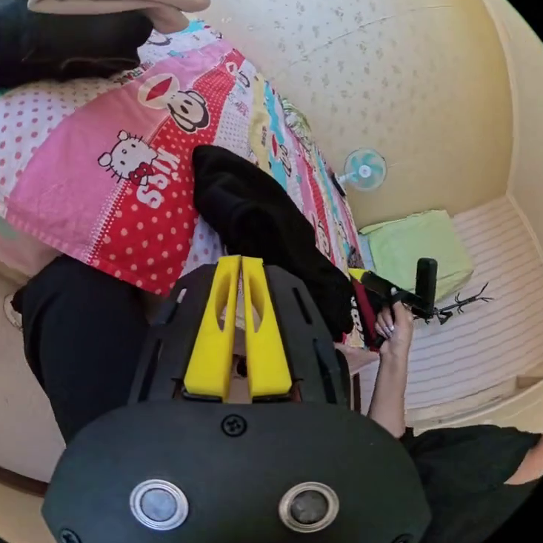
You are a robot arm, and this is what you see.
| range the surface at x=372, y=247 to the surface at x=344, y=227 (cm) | 128 |
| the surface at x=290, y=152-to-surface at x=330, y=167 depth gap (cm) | 88 |
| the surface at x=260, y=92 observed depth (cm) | 84 |
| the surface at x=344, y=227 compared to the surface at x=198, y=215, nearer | surface at x=198, y=215 |
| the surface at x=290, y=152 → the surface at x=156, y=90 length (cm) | 64 |
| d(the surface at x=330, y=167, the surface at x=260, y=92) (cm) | 103 |
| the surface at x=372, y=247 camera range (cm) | 229 |
